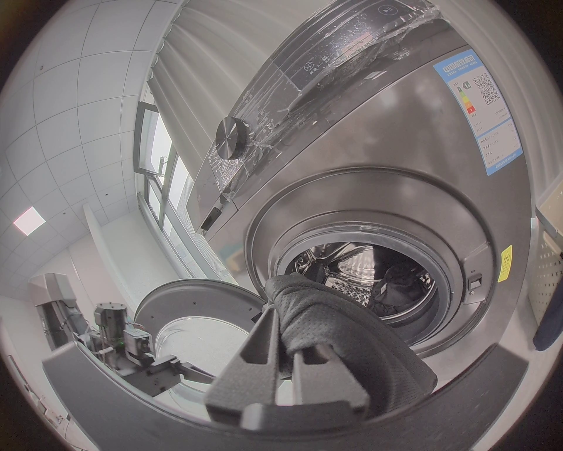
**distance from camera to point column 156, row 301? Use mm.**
About 267 millimeters.

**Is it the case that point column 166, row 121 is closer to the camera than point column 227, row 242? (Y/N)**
N.

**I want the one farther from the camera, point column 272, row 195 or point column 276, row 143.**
Point column 272, row 195.

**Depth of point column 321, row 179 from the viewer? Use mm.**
About 166 millimeters.

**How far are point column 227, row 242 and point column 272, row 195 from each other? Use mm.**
About 179 millimeters.

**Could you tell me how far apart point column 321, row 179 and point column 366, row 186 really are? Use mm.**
About 50 millimeters.

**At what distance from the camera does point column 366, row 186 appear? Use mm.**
About 145 millimeters.

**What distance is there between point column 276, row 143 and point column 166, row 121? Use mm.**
About 1666 millimeters.

